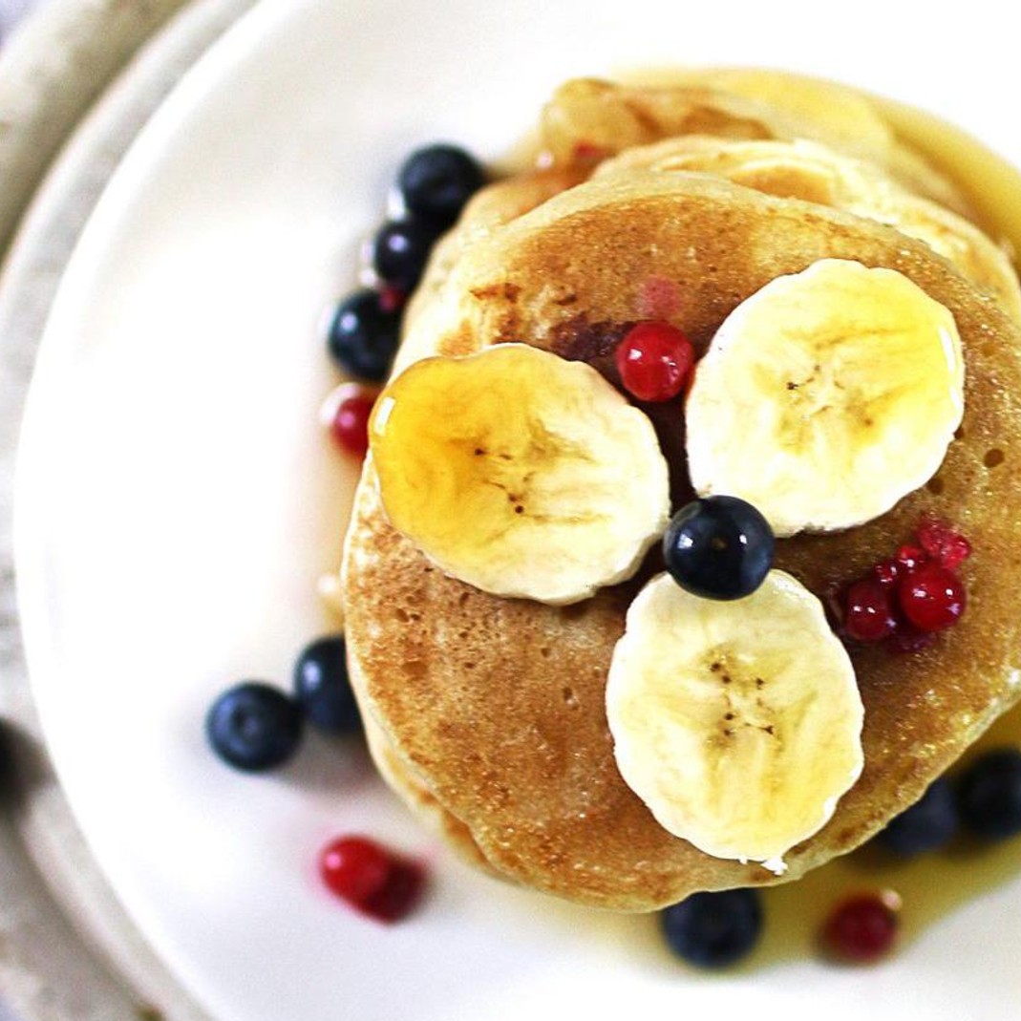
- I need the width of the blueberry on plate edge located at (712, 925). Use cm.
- 1.5 centimetres wide.
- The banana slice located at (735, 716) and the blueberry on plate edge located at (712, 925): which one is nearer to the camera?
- The banana slice sits closer.
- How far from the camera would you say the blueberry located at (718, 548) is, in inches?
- It's about 8.9 inches away.
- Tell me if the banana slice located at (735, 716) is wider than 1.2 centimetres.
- Yes.
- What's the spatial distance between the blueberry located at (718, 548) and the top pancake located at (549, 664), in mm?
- About 40 millimetres apart.
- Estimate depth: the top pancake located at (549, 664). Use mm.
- Roughly 256 millimetres from the viewpoint.
